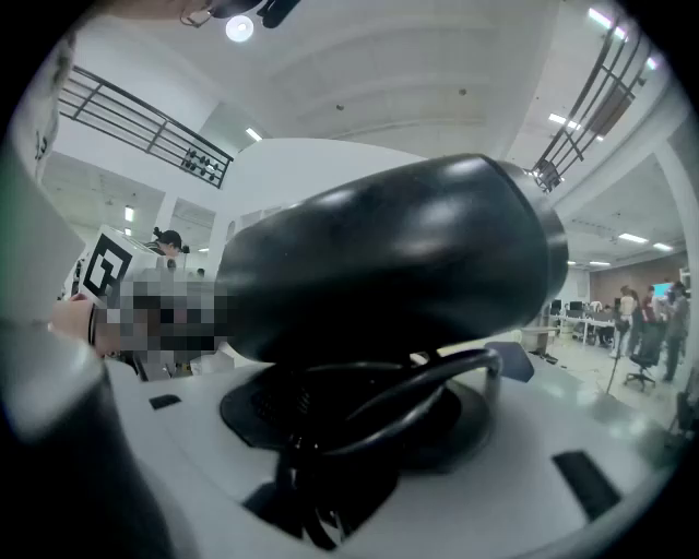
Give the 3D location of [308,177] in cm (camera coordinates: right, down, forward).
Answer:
(-46.5, -104.7, 156.8)

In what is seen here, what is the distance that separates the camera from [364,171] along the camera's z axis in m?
1.341

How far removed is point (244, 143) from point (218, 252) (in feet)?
9.131

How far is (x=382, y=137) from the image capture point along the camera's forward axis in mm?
3454

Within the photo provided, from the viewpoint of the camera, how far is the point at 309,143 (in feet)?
5.409

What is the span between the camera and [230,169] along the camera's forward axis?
7.678 ft

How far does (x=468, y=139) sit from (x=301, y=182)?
4242mm

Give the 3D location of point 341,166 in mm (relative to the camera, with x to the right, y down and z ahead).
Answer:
(-109, -1069, 1436)

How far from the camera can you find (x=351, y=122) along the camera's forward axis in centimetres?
311.6

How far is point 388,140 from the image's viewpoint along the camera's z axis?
3399mm

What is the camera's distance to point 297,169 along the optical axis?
5.410 feet

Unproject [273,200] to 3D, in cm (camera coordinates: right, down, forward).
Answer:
(-92.5, -88.9, 173.1)

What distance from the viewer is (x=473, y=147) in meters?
2.770

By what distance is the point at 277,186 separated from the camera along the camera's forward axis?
173.7cm
